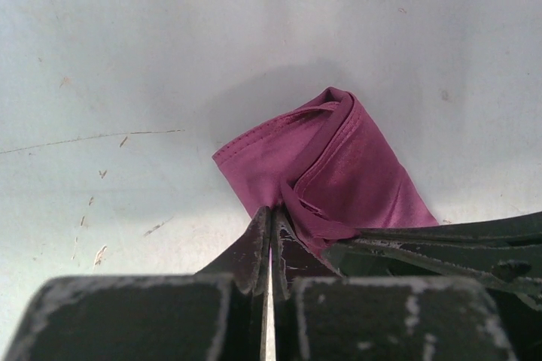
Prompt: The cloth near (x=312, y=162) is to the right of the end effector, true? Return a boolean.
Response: true

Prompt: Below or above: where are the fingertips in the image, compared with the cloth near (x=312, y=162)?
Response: In the image, the fingertips are below the cloth near (x=312, y=162).

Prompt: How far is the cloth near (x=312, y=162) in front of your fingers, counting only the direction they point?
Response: Close to 25 mm.

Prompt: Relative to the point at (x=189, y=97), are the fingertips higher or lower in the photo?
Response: The fingertips are lower in the photo.

